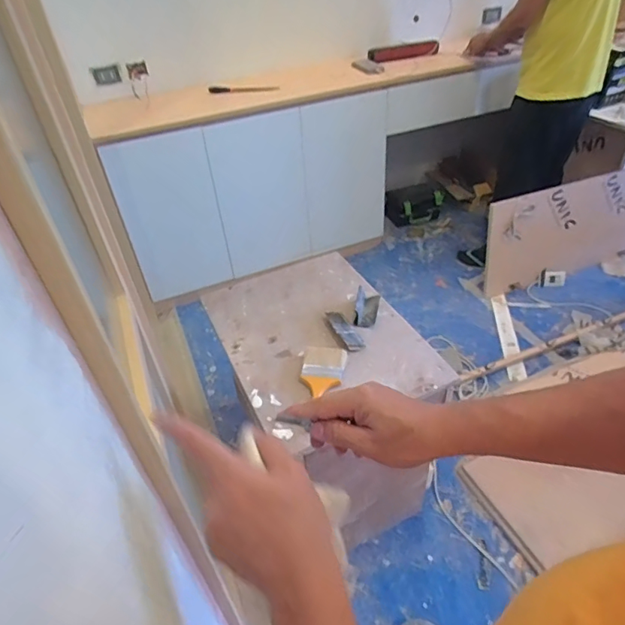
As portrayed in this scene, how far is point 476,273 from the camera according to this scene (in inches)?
93.18

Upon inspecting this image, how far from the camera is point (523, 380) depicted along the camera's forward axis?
71.54 inches

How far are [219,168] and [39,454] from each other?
1.941 metres

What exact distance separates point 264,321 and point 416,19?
2040 millimetres

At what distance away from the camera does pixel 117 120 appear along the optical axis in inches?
78.41

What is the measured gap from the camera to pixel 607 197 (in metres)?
2.302

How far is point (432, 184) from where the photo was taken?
9.019ft

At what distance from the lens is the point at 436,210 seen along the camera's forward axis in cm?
267.5

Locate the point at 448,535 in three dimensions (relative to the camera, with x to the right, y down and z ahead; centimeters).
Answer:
(39.3, 64.2, 138.9)

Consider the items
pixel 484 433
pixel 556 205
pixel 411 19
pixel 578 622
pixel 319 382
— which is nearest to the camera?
pixel 578 622

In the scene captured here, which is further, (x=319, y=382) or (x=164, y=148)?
(x=164, y=148)

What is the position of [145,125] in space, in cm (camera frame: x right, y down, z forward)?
(-71.0, -79.3, 204.8)

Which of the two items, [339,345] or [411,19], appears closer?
[339,345]

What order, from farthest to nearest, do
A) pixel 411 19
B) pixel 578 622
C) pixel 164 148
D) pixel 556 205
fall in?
pixel 411 19 → pixel 556 205 → pixel 164 148 → pixel 578 622

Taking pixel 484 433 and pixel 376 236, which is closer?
pixel 484 433

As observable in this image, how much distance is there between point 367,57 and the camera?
87.29 inches

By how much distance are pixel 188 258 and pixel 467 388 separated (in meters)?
1.311

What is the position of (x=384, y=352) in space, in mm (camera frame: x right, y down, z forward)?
(170, 94, 1132)

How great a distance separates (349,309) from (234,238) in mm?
1109

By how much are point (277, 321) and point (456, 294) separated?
1224 mm

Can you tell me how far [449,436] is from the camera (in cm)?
41.3

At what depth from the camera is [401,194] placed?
2.632 metres

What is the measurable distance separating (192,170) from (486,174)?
1.633 metres
